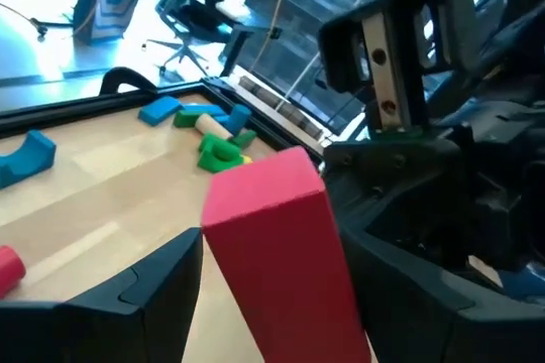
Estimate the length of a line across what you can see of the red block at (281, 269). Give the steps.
Actual size: about 3.0 cm
Edges: (229, 286), (343, 251)
Size in the image = sqrt((343 - 229)^2 + (286 - 251)^2) = 119 px
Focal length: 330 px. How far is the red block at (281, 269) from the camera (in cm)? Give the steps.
Depth = focal length * actual size / size in the image = 330 * 3.0 / 119 = 8.3 cm
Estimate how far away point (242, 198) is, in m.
0.081
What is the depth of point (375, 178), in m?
0.135
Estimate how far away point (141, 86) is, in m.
0.512
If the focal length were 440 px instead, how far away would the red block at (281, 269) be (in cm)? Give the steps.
Depth = focal length * actual size / size in the image = 440 * 3.0 / 119 = 11.1 cm
